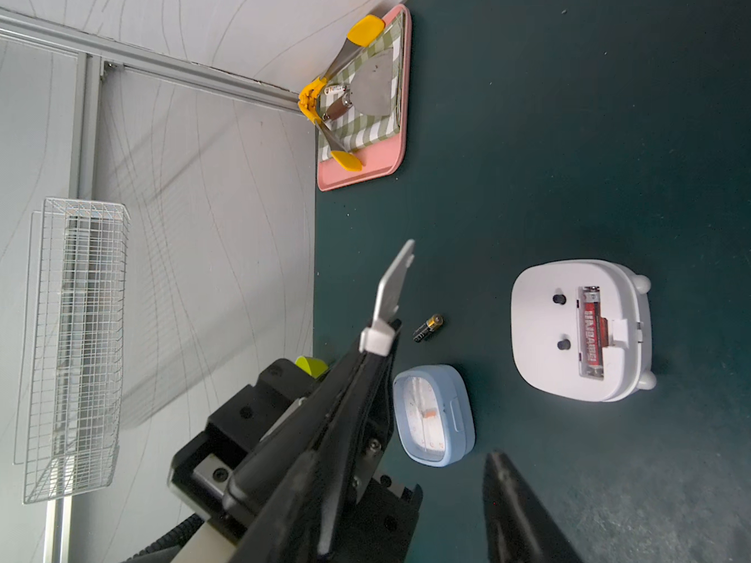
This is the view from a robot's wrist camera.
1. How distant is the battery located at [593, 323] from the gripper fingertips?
Something like 0.200 m.
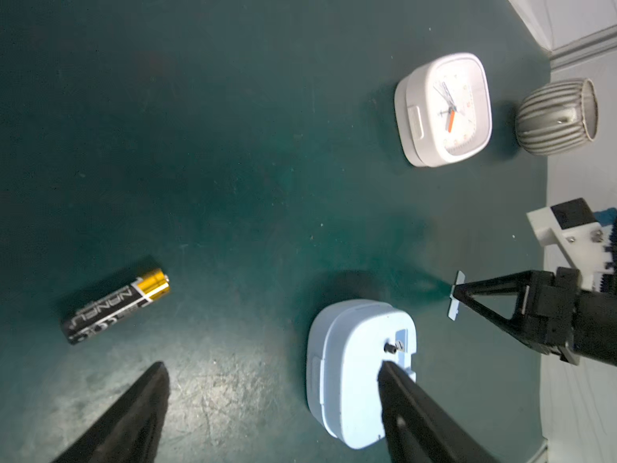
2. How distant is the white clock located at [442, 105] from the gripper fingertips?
Something like 0.260 m.
